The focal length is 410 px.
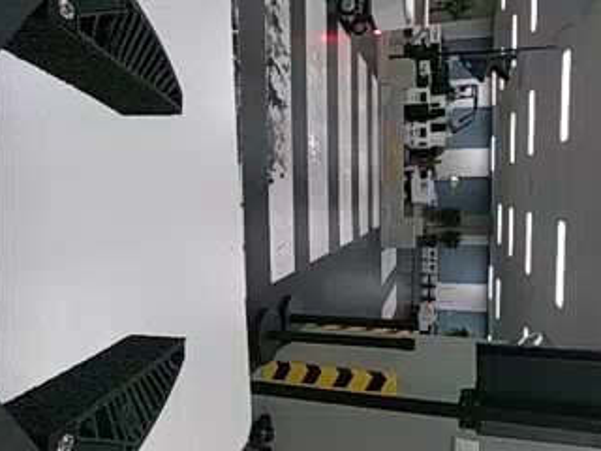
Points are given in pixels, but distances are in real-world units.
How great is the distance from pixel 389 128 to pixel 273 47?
4.80 metres

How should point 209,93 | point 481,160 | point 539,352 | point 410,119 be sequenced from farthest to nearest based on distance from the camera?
point 481,160
point 410,119
point 539,352
point 209,93

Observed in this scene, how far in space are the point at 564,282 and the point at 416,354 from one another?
409.4 centimetres

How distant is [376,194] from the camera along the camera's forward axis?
615.9cm

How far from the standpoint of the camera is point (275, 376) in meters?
2.44

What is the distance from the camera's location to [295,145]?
9.647 feet

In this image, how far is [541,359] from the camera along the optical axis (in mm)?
1368

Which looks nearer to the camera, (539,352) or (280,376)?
(539,352)

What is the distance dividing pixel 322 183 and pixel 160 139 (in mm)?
3135

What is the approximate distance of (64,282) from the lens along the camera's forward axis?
0.36 metres

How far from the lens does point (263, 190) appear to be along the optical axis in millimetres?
2479

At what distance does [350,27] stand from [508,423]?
413.6 centimetres

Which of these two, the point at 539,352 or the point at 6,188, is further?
the point at 539,352

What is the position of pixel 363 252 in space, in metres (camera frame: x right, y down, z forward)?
(0.827, 0.354, 5.287)

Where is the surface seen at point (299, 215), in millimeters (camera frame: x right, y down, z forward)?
(-1, -78, 3042)

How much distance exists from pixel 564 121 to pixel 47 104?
656.8 cm

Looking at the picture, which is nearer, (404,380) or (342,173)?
(404,380)

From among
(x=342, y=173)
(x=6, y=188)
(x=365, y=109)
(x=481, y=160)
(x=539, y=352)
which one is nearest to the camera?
(x=6, y=188)

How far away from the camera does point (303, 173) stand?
311.9 centimetres

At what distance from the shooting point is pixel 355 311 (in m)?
4.93

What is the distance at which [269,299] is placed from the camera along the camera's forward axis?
2.56 m

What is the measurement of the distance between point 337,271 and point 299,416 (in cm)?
182.9

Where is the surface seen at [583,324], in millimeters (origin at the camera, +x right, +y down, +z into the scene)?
(3416, 1196, 4635)
